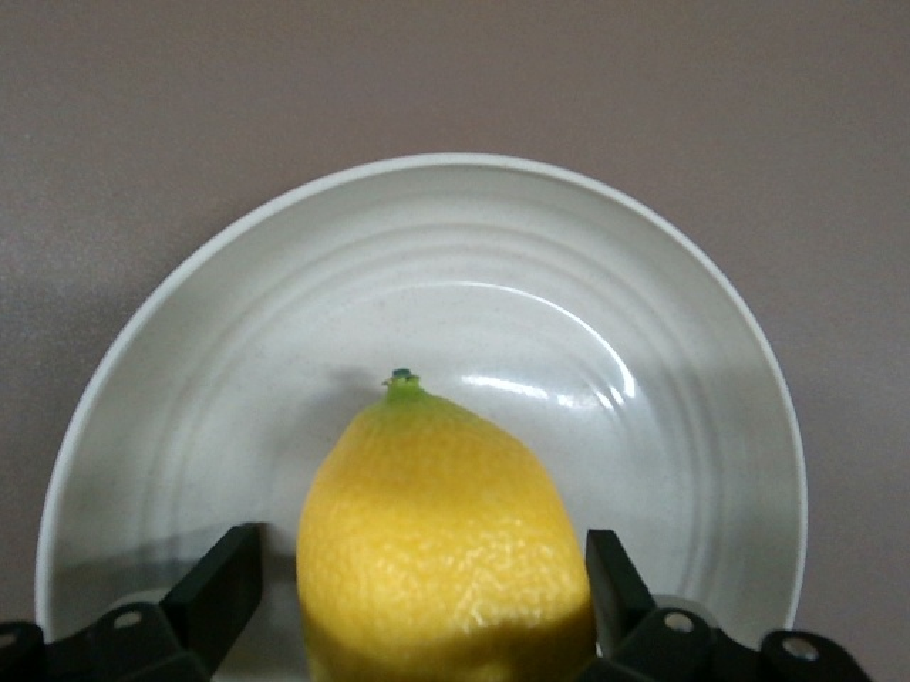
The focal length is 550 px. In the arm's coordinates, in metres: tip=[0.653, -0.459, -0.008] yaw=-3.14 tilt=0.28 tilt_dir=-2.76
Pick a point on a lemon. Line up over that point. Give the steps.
Lemon: at (440, 554)
Where the gripper would land: (424, 555)
Gap right in the picture ≈ -0.009 m (measured in the arm's xy plane; from this camera angle, the point appears right of the landing spot)
Gap up in the picture ≈ 0.023 m
Picture right, in the arm's axes = (cos(yaw), sin(yaw)) = (cos(-3.14), sin(-3.14)) = (-1.000, -0.002)
Picture up, in the arm's axes = (-sin(yaw), cos(yaw)) = (0.002, -1.000)
Move = gap right × picture right + gap up × picture up = -0.009 × (-1.000, -0.002) + 0.023 × (0.002, -1.000) = (0.009, -0.023) m
Target = tip + move = (0.653, -0.459) + (0.009, -0.023) = (0.662, -0.482) m
Distance to move = √(0.009² + (-0.023)²) = 0.025 m
Already lined up (within 0.02 m)? 0.025 ≥ 0.02, so no
